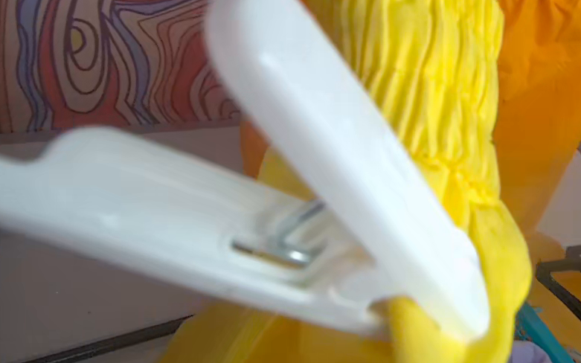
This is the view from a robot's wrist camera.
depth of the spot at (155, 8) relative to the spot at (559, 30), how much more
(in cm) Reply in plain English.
It's 29.2 centimeters deeper.
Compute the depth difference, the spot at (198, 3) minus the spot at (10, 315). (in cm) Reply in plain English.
The spot at (198, 3) is farther by 11.1 centimeters.
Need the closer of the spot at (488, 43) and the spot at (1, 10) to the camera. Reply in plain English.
The closer one is the spot at (488, 43).
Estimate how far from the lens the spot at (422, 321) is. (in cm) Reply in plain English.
About 7.5 centimeters.
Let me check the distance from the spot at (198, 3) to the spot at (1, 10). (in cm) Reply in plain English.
roughly 22.3 centimeters
